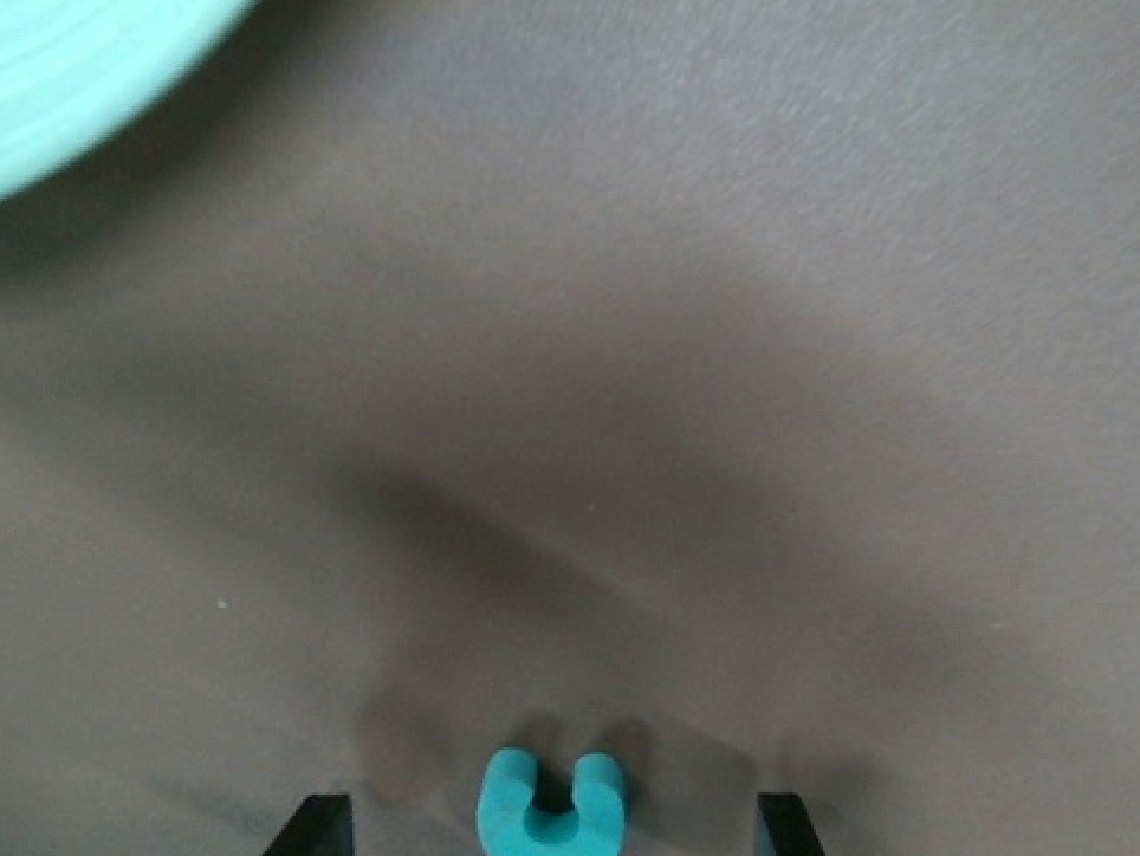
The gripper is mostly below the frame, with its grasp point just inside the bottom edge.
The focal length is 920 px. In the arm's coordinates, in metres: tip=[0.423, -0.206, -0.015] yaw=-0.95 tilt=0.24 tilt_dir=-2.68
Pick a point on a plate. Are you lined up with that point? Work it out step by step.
Plate: at (13, 31)
Going straight down, the gripper lands at: (552, 831)
Error right in the image ≈ -0.061 m
Error up in the image ≈ 0.130 m
Image right, in the arm's axes = (cos(yaw), sin(yaw)) = (cos(-0.95), sin(-0.95)) = (0.582, -0.813)
Image up, in the arm's axes = (-sin(yaw), cos(yaw)) = (0.813, 0.582)
Move = error right × image right + error up × image up = -0.061 × (0.582, -0.813) + 0.130 × (0.813, 0.582) = (0.070, 0.125) m
Goal = tip + move = (0.423, -0.206) + (0.070, 0.125) = (0.493, -0.081) m
Distance to move = √(0.070² + 0.125²) = 0.143 m
Lined up (within 0.02 m)? 0.143 ≥ 0.02, so no
